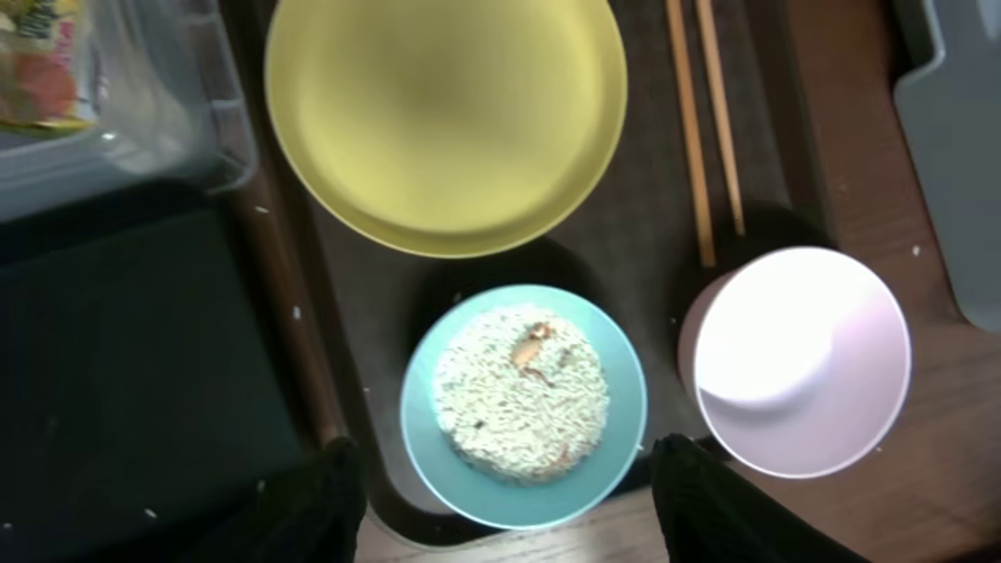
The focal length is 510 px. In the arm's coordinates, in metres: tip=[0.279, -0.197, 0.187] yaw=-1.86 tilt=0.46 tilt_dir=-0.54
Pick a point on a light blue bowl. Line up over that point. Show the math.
Light blue bowl: pixel (512, 507)
Where the gripper would land: (461, 339)
Gap right in the picture ≈ 0.025 m
Gap up in the picture ≈ -0.084 m
Picture right, in the arm's axes = (cos(yaw), sin(yaw)) = (cos(-1.86), sin(-1.86)) = (-0.285, -0.958)
Picture up, in the arm's axes = (-sin(yaw), cos(yaw)) = (0.958, -0.285)
Move = gap right * picture right + gap up * picture up = 0.025 * (-0.285, -0.958) + (-0.084) * (0.958, -0.285) = (-0.088, 0.000) m
New position = tip + move = (0.279, -0.197) + (-0.088, 0.000) = (0.191, -0.197) m
Distance to move = sqrt((-0.088)^2 + 0.000^2) = 0.088 m
Lined up before the move (within 0.02 m)? 0.088 >= 0.02, so no
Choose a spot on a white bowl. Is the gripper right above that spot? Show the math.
White bowl: pixel (793, 349)
Where the gripper would land: (461, 339)
Gap right in the picture ≈ 0.197 m
Gap up in the picture ≈ -0.007 m
Picture right, in the arm's axes = (cos(yaw), sin(yaw)) = (cos(-1.86), sin(-1.86)) = (-0.285, -0.958)
Picture up, in the arm's axes = (-sin(yaw), cos(yaw)) = (0.958, -0.285)
Move = gap right * picture right + gap up * picture up = 0.197 * (-0.285, -0.958) + (-0.007) * (0.958, -0.285) = (-0.063, -0.187) m
New position = tip + move = (0.279, -0.197) + (-0.063, -0.187) = (0.216, -0.384) m
Distance to move = sqrt((-0.063)^2 + (-0.187)^2) = 0.197 m
Lined up (within 0.02 m)? 0.197 >= 0.02, so no
